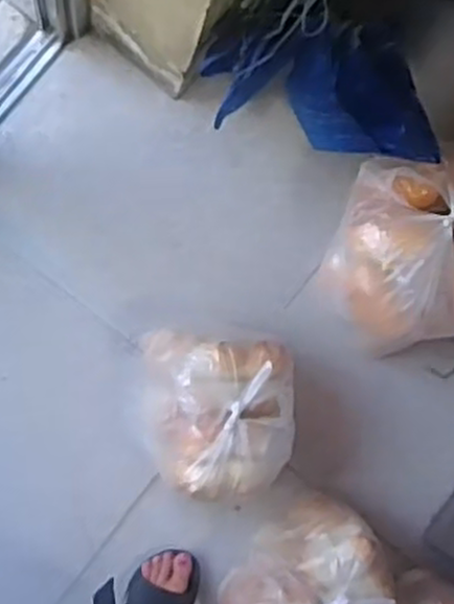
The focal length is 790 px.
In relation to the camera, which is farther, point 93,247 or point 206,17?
point 93,247

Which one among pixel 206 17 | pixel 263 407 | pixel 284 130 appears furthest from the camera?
pixel 284 130

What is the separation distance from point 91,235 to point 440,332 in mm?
513

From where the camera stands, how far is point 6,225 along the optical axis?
112.7 cm

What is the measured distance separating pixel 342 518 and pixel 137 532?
0.993 feet

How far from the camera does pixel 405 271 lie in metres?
1.014

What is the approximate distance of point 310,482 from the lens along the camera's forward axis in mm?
1182

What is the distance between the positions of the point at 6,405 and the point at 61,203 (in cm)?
29.9

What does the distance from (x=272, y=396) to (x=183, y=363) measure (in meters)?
0.122

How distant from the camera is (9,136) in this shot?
3.653 ft

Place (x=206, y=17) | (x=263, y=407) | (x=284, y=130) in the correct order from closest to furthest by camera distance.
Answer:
(x=206, y=17) → (x=263, y=407) → (x=284, y=130)

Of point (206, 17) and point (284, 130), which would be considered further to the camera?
point (284, 130)

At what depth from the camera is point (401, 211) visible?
1.035 m

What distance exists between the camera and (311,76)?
3.133 feet

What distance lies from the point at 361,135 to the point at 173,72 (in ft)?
0.949

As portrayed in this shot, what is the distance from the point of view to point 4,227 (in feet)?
3.696

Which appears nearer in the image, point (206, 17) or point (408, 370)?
point (206, 17)

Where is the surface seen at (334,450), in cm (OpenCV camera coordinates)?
(16.3, 22.6, 118.5)

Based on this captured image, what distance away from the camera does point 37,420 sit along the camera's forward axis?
115.7cm

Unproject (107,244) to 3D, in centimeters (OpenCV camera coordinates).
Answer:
(-17.1, -8.3, 115.1)

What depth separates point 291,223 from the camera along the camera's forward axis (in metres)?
1.146

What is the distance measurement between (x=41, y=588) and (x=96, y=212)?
0.548 meters

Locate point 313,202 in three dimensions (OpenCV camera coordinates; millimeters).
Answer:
(125, -144, 1143)
